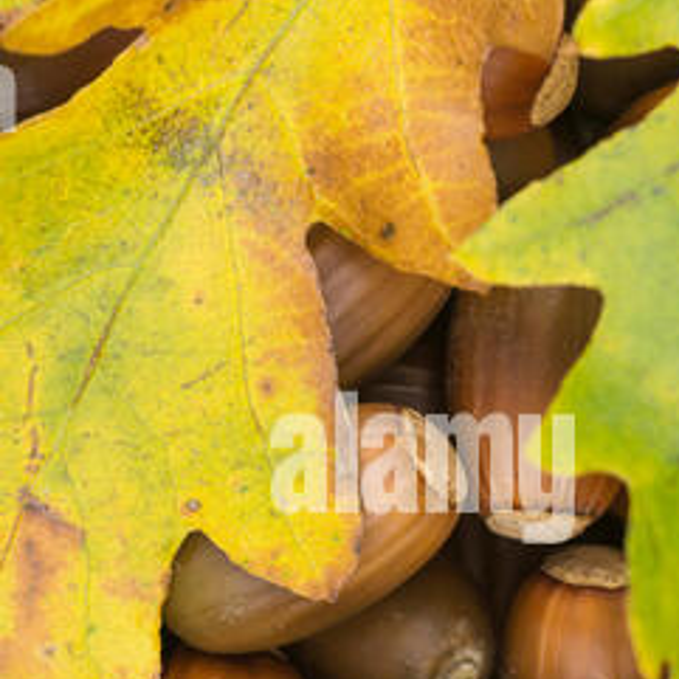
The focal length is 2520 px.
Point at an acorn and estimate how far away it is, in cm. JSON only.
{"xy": [378, 570], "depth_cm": 20.9}
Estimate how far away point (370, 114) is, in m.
0.195
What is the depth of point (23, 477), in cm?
19.6
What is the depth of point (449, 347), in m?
0.217
